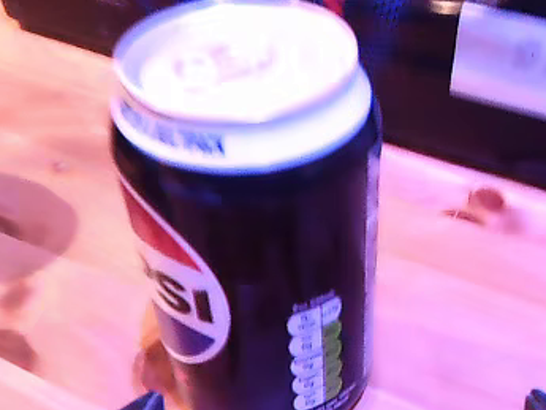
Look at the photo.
- Check whether the distance from the camera to point [345, 401] is below 14 centimetres.
(A) Yes
(B) No
- B
- Pick the nearer of point [504, 220] and point [250, 309].
(A) point [250, 309]
(B) point [504, 220]
- A
- What depth would a depth sensor at the camera report for point [404, 341]?
(A) 24 centimetres
(B) 52 centimetres
(C) 11 centimetres
- A
- How far away does point [470, 72] sit from the point where this was shot?
(A) 19 centimetres
(B) 29 centimetres
- B
